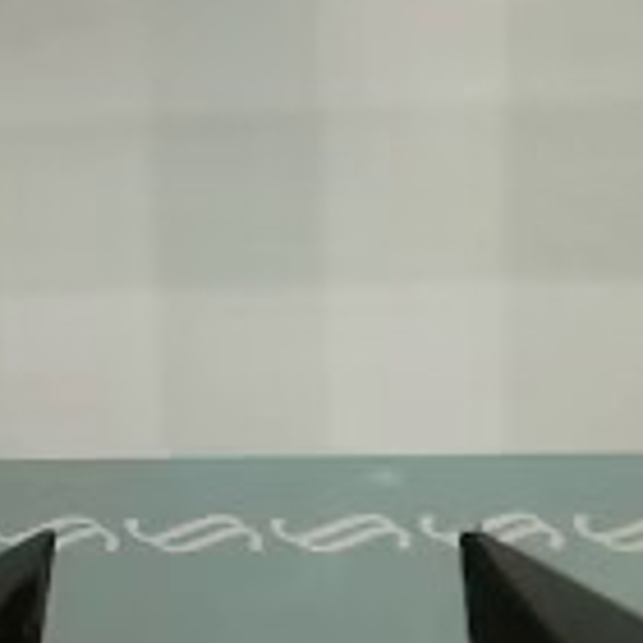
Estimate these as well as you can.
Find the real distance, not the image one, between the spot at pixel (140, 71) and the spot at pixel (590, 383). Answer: roughly 13.7 cm
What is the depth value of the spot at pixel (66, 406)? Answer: I'd say 27.2 cm.
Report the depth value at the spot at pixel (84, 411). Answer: Approximately 27.2 cm.
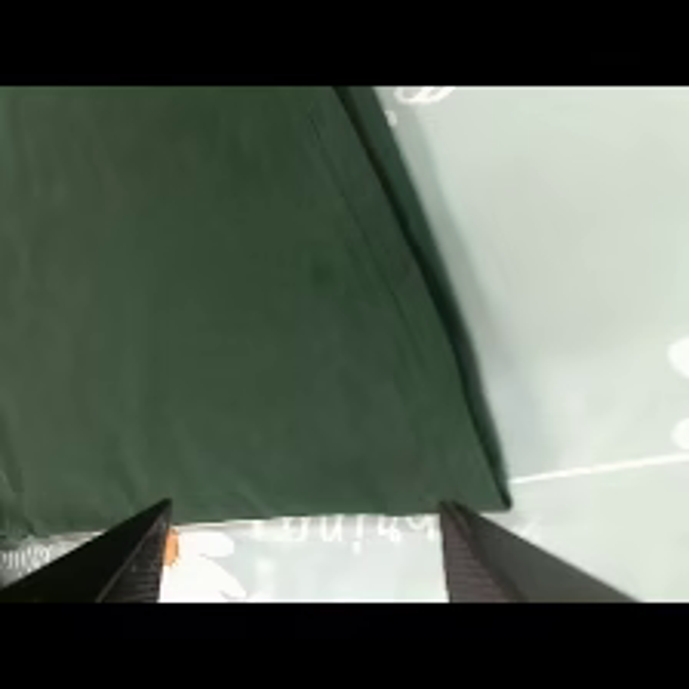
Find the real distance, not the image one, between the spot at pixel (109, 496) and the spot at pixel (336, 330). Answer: roughly 19.9 cm
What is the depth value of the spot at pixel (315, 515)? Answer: I'd say 29.5 cm.
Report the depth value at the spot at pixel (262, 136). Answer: Approximately 24.8 cm.
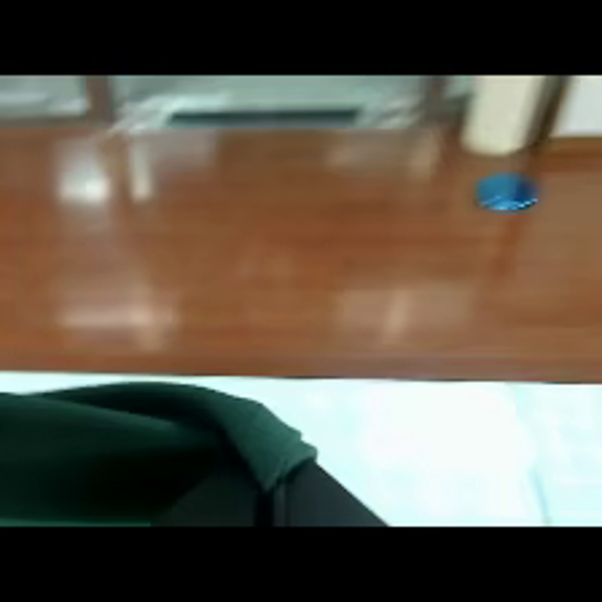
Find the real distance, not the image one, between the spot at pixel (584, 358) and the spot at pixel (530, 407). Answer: roughly 11.0 cm
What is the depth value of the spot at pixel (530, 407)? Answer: I'd say 80.6 cm.
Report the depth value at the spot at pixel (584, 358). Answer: Approximately 83.7 cm.
